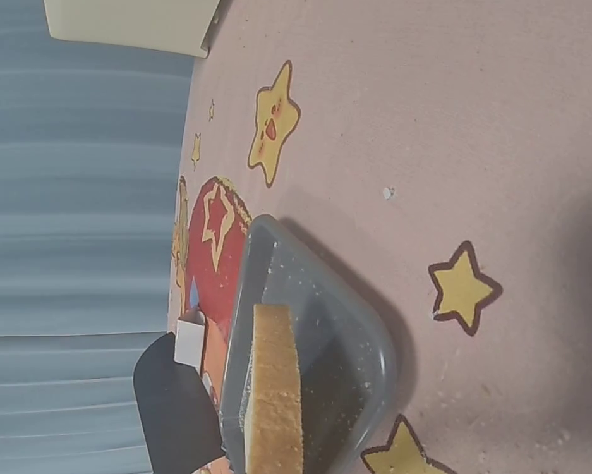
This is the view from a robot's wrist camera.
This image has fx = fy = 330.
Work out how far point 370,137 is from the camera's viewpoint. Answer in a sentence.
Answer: The camera sees point 370,137 at a depth of 10.5 centimeters.
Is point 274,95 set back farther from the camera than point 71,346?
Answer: No.
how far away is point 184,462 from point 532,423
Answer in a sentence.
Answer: The 3D distance between point 532,423 and point 184,462 comes to 23.2 centimeters.
